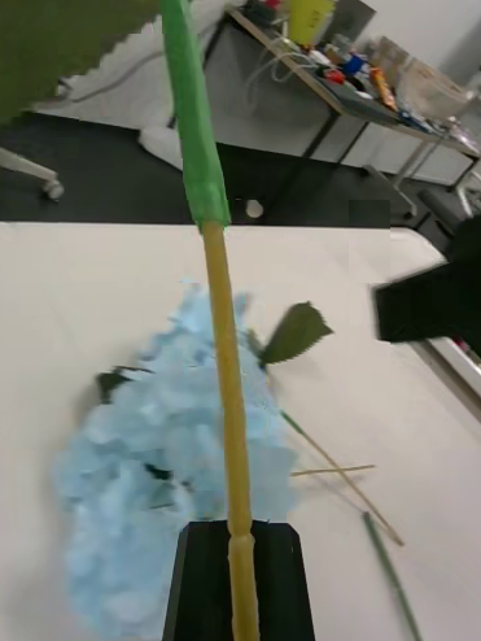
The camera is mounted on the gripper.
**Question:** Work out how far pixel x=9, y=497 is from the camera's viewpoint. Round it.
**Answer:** 32 cm

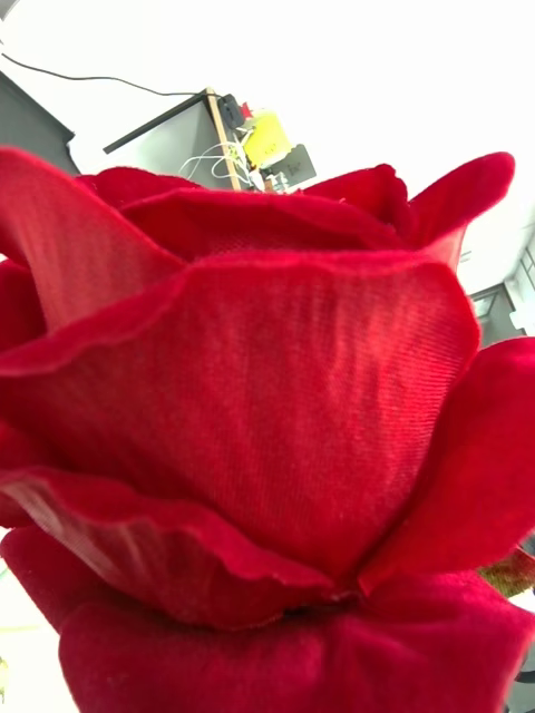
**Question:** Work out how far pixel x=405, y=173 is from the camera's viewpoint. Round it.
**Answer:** 278 cm

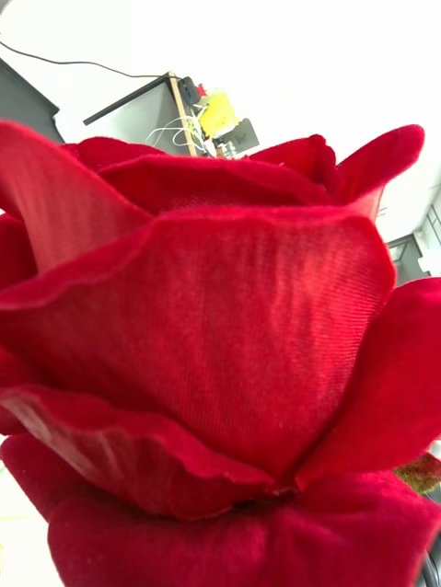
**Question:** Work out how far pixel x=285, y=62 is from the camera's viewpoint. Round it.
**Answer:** 203 cm

